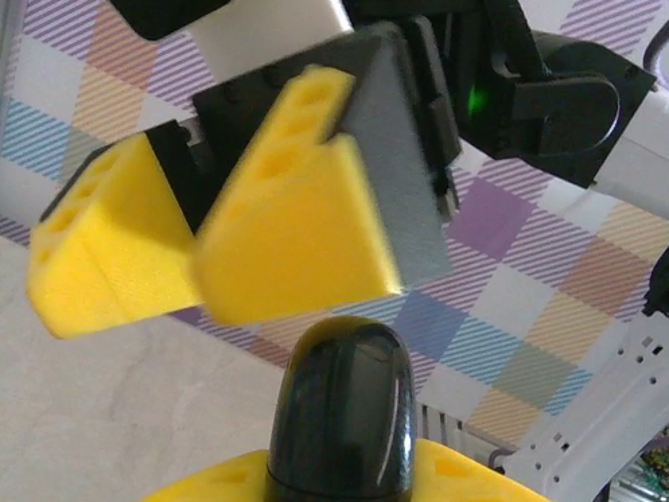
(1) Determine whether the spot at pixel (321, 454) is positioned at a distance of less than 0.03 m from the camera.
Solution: no
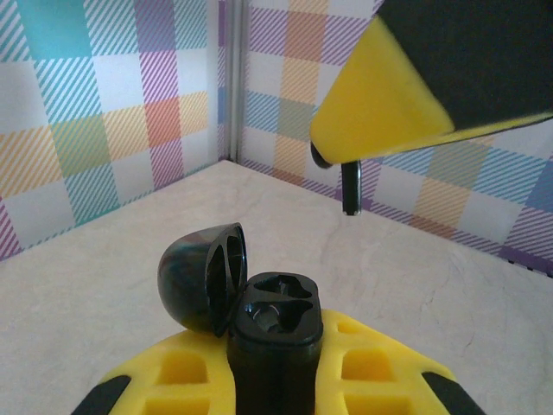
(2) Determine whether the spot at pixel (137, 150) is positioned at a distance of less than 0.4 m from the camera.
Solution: no
